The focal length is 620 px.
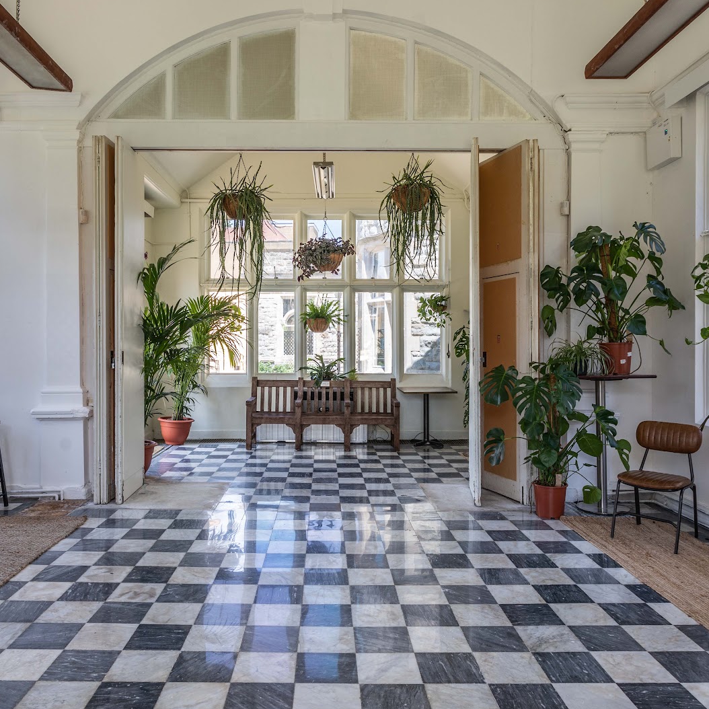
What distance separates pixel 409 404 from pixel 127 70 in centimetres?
516

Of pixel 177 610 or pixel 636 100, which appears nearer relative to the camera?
pixel 177 610

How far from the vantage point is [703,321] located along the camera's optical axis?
15.1 ft

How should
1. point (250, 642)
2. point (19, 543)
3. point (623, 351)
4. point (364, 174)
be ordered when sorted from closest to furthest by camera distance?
point (250, 642) → point (19, 543) → point (623, 351) → point (364, 174)

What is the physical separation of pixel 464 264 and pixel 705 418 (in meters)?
4.38

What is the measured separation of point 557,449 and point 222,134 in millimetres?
3607

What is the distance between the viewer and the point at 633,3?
516 centimetres

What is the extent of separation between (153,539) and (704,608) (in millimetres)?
3230

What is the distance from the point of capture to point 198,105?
16.8ft

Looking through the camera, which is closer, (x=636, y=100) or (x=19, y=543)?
(x=19, y=543)

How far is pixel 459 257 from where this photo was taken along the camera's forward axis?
836cm

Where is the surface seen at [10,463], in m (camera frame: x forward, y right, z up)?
(5.06, -2.85, -0.90)

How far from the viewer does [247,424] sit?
7.59 m

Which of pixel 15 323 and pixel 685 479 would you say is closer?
pixel 685 479

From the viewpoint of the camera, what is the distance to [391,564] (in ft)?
12.2

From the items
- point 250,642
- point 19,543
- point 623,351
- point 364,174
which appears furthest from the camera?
point 364,174

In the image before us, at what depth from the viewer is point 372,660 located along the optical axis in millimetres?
2548

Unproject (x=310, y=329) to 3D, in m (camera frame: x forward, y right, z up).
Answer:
(8.29, -0.59, 0.32)

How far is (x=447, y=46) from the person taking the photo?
515 cm

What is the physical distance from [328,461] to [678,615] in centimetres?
433

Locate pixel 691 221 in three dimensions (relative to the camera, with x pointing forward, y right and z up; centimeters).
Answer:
(467, 246, 97)

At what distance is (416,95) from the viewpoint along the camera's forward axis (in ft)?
16.9

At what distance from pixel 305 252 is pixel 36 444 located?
3.63m
